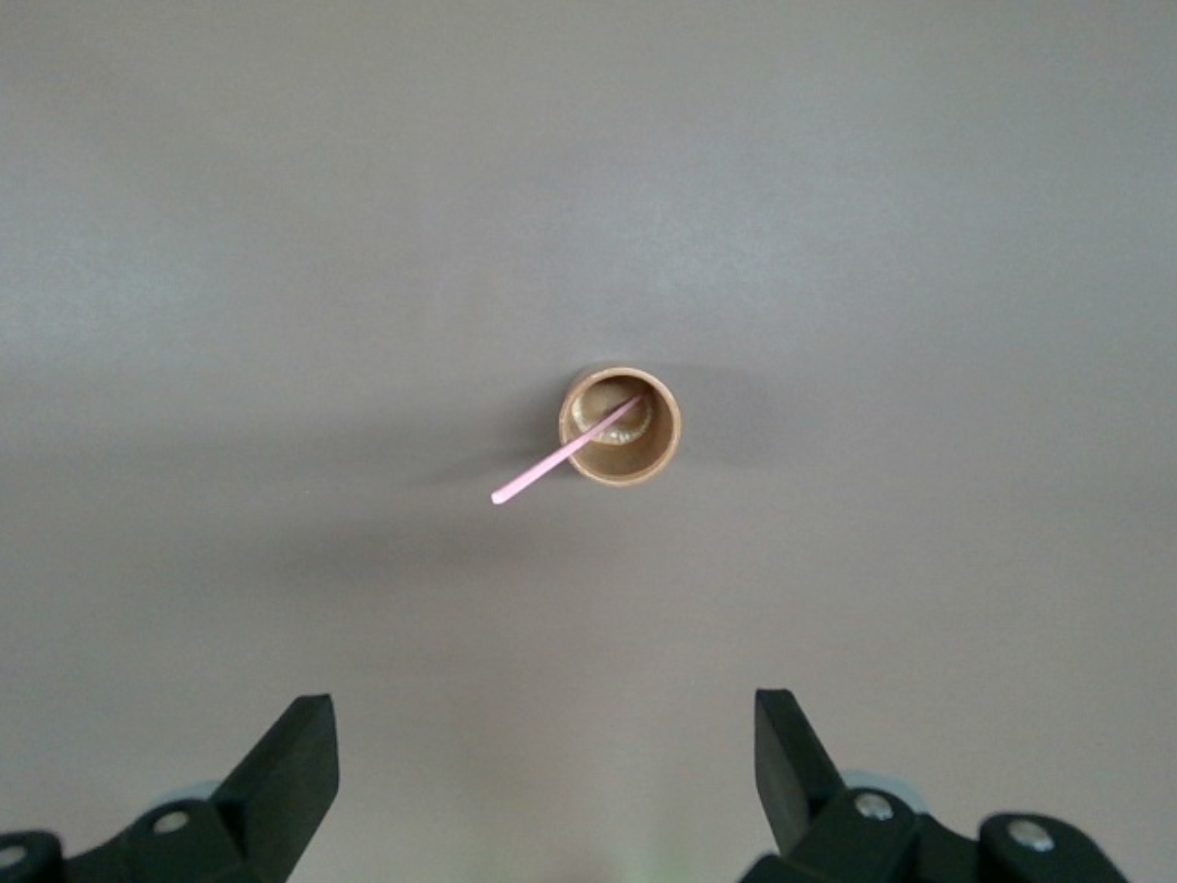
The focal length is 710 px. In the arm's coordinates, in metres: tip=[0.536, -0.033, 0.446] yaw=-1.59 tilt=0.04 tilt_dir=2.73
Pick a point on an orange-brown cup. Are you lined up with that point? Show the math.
Orange-brown cup: at (635, 449)
Going straight down, the gripper lands at: (579, 462)
Gap right in the image ≈ 0.041 m
Gap up in the image ≈ -0.005 m
Image right, in the arm's axes = (cos(yaw), sin(yaw)) = (cos(-1.59), sin(-1.59)) = (-0.019, -1.000)
Image up, in the arm's axes = (-sin(yaw), cos(yaw)) = (1.000, -0.019)
Move = gap right * image right + gap up * image up = 0.041 * (-0.019, -1.000) + (-0.005) * (1.000, -0.019) = (-0.006, -0.041) m
Goal = tip + move = (0.536, -0.033) + (-0.006, -0.041) = (0.530, -0.074) m
Distance to move = sqrt((-0.006)^2 + (-0.041)^2) = 0.041 m
Lined up (within 0.02 m)? 0.041 >= 0.02, so no
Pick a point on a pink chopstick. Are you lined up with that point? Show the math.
Pink chopstick: at (578, 442)
Going straight down, the gripper lands at: (579, 462)
Gap right in the image ≈ 0.000 m
Gap up in the image ≈ 0.012 m
Image right, in the arm's axes = (cos(yaw), sin(yaw)) = (cos(-1.59), sin(-1.59)) = (-0.019, -1.000)
Image up, in the arm's axes = (-sin(yaw), cos(yaw)) = (1.000, -0.019)
Move = gap right * image right + gap up * image up = 0.000 * (-0.019, -1.000) + 0.012 * (1.000, -0.019) = (0.012, 0.000) m
Goal = tip + move = (0.536, -0.033) + (0.012, 0.000) = (0.548, -0.033) m
Distance to move = sqrt(0.012^2 + 0.000^2) = 0.012 m
Lined up (within 0.02 m)? 0.012 < 0.02, so yes
